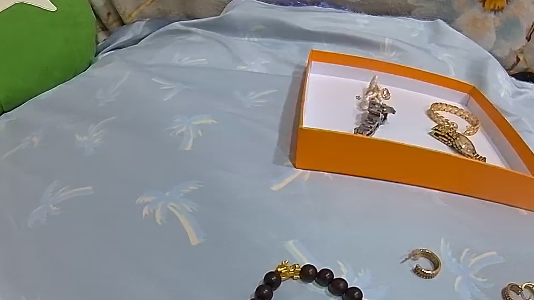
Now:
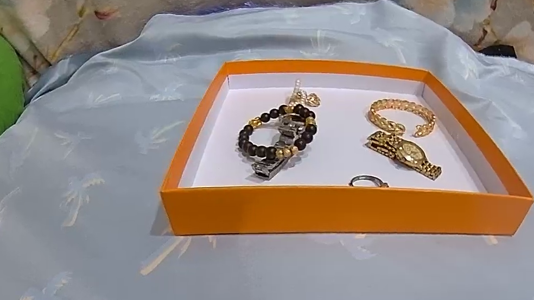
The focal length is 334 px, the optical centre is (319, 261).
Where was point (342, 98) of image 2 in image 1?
[406, 96]
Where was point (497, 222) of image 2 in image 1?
[528, 199]
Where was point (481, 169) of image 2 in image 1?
[514, 164]
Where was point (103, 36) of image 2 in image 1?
[182, 7]
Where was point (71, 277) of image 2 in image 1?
[198, 185]
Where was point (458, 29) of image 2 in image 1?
[496, 53]
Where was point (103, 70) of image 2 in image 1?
[185, 36]
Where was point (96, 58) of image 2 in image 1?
[175, 26]
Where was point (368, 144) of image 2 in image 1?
[432, 133]
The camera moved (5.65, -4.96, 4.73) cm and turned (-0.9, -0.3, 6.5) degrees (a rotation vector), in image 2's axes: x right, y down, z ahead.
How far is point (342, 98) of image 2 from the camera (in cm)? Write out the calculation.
Match in image 1: (406, 96)
Lens distortion: too large to triangulate
Depth ≈ 28.7 cm
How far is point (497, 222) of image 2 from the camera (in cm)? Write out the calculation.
Match in image 1: (528, 199)
Lens distortion: too large to triangulate
Depth ≈ 17.7 cm
